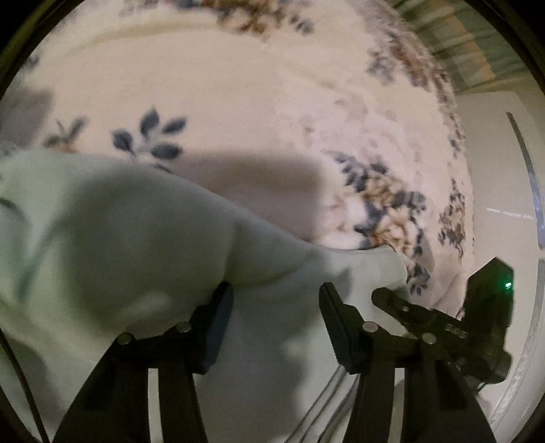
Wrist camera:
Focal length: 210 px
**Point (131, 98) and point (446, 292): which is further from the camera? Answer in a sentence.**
It's point (446, 292).

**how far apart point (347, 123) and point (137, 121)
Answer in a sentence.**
I'd say 19.0 cm.

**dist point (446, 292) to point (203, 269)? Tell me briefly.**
Roughly 41.5 cm in a straight line.

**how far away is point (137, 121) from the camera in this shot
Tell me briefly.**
Looks like 10.8 cm.

